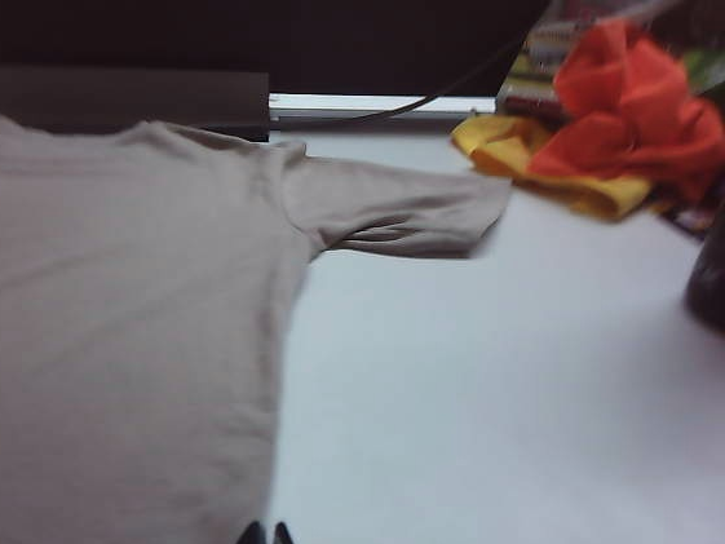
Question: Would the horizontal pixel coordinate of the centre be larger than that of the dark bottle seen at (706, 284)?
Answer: no

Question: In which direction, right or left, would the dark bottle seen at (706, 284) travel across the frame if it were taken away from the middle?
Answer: right

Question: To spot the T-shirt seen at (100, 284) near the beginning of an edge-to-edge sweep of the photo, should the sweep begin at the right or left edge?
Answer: left

